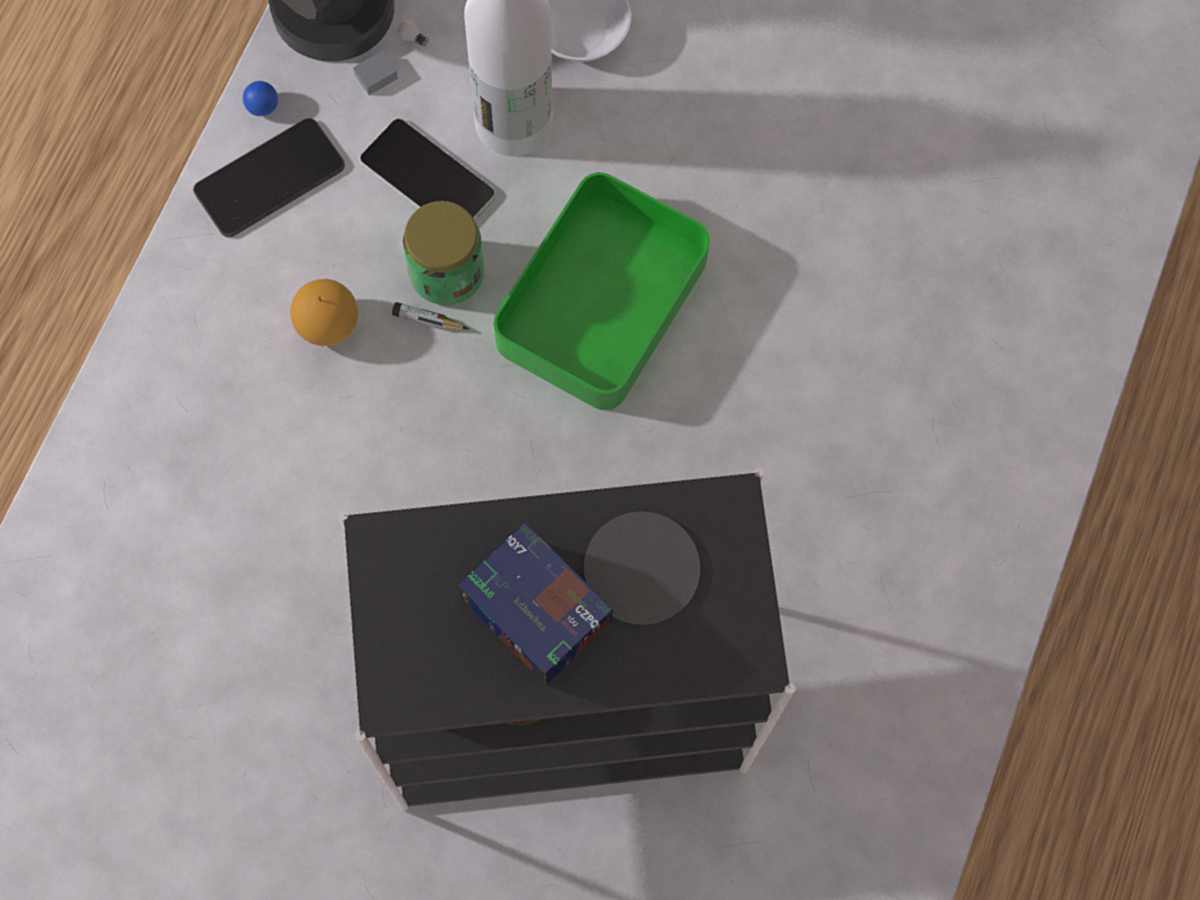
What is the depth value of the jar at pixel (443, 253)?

2.02 m

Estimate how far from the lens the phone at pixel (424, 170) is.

2.15 m

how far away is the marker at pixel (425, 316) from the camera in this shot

2.09 m

